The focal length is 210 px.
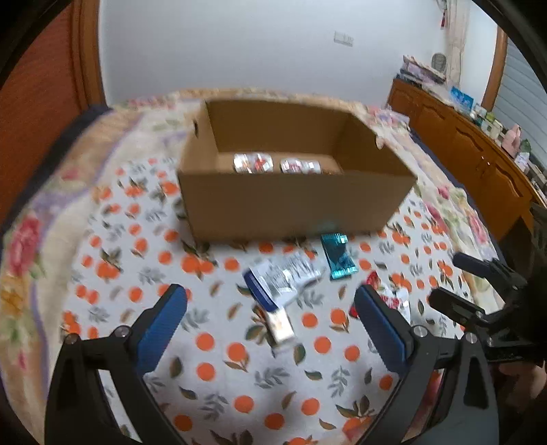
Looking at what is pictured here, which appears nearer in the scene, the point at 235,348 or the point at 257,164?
the point at 235,348

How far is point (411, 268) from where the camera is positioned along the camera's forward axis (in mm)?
294

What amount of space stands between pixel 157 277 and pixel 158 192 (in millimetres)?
169

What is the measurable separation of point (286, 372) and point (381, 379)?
0.123 metres

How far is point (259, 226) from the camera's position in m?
0.267

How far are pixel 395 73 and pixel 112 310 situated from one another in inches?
92.20

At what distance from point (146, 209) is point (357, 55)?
6.329ft

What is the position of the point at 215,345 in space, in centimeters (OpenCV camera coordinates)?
(-6.1, 12.9, 19.8)

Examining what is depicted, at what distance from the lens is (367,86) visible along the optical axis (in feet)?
4.788

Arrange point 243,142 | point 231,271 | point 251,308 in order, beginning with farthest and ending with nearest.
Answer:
point 243,142, point 231,271, point 251,308

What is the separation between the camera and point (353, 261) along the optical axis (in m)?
0.293

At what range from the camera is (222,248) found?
0.921ft

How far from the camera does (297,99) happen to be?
31.12 inches

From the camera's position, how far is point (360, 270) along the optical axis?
0.284m

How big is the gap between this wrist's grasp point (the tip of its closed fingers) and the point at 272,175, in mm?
111

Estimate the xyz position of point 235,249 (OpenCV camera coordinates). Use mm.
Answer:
(-49, 30, 282)

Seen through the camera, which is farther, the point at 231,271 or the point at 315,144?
the point at 315,144

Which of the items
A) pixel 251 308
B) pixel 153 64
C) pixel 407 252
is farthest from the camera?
pixel 153 64

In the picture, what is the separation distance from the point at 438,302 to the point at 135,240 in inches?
14.47

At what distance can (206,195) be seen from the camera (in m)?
0.209

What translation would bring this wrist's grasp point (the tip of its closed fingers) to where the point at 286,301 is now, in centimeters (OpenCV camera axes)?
(1.7, 4.8, 9.4)

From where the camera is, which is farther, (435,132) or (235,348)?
(435,132)

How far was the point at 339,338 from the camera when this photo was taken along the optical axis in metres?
0.218

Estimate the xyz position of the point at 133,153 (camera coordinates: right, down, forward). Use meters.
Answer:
(-0.350, -0.187, 0.424)

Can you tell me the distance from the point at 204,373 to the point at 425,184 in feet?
2.232

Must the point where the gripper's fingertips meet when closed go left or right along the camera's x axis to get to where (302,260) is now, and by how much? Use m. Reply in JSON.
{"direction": "right", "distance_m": 0.040}

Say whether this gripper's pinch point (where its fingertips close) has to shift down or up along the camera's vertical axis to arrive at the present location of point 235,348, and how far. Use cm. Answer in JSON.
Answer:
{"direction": "down", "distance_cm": 9.7}
